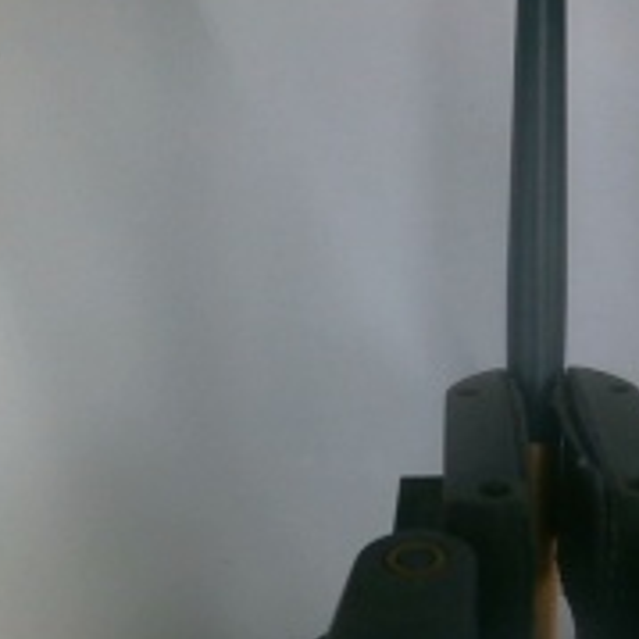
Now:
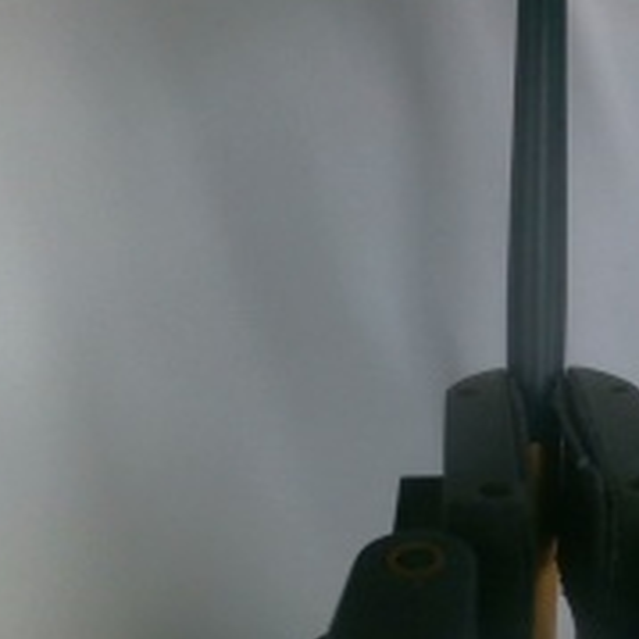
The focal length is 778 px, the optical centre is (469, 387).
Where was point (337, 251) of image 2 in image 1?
[162, 135]
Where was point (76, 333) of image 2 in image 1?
out of view
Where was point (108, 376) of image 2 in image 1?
out of view
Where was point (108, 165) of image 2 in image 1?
out of view
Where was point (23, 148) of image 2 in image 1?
out of view
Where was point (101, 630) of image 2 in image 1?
out of view
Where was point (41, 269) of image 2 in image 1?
out of view
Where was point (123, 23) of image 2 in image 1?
out of view
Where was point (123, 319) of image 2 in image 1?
out of view
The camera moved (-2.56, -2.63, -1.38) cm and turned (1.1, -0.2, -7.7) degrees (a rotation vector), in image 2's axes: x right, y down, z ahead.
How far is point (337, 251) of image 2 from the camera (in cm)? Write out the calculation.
Same point in image 1: (162, 135)
Lens distortion: small
With the camera's turn undone = (162, 135) rotated by (-1.1, 0.2, 7.7) degrees = (202, 113)
Shift in y = 113 - 251 = -138 px
Pixels from centre = 113 - 387 = -274 px
Depth = (focal length * move down - pixels from centre * move ahead) / shift = (778 * (-2.63) - (-274) * (-1.38)) / (-138) = (-2046.14 - 378.12) / (-138) = -2424.26 / (-138) = 17.6 cm
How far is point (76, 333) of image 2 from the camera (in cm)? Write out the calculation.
Same point in image 1: out of view, so can't triangulate
Depth: about 17.3 cm
